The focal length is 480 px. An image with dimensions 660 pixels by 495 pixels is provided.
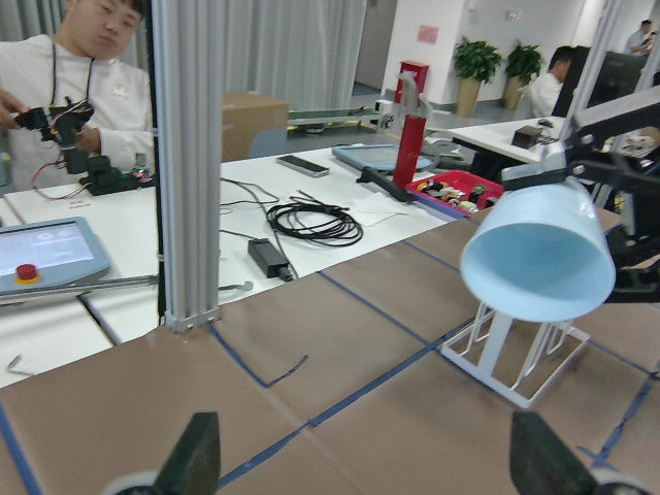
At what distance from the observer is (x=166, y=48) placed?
0.449 metres

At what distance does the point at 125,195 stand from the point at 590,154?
104.1 cm

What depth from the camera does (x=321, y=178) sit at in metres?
1.431

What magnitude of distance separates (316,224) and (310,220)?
0.067 ft

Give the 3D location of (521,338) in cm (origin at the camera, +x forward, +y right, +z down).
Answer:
(74.0, 29.2, 13.8)

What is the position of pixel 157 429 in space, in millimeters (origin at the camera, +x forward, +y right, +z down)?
(499, -183, 188)

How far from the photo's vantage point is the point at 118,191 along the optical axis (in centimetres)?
114.7

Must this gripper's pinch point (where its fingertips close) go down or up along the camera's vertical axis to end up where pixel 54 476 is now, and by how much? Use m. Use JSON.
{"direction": "down", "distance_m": 0.152}

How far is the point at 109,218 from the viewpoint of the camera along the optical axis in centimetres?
102.8

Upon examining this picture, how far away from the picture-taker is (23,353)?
2.150ft

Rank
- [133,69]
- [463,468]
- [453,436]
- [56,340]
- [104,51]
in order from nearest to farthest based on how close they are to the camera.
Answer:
[463,468]
[453,436]
[56,340]
[104,51]
[133,69]

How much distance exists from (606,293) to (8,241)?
913mm

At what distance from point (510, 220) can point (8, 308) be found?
0.737 m

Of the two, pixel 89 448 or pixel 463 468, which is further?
pixel 463 468

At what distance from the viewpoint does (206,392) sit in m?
0.552

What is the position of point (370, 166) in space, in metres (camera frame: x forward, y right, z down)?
(1.492, 0.119, -0.259)

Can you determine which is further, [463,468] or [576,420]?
[576,420]

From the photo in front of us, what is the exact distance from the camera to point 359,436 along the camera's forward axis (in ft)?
1.741

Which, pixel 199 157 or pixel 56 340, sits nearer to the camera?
pixel 199 157

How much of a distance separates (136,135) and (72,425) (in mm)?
1119

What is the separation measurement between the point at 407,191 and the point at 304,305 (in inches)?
28.90

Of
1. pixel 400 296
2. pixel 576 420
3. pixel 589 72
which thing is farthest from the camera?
pixel 589 72

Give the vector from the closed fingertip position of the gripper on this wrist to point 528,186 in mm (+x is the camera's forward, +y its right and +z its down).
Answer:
(220, 143, -108)

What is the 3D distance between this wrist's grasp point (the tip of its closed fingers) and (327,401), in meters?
0.428

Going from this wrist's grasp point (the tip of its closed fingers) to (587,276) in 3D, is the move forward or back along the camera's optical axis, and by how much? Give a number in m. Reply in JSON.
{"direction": "forward", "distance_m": 0.197}

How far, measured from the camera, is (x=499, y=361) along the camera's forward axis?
2.236 ft

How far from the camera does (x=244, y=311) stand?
0.693m
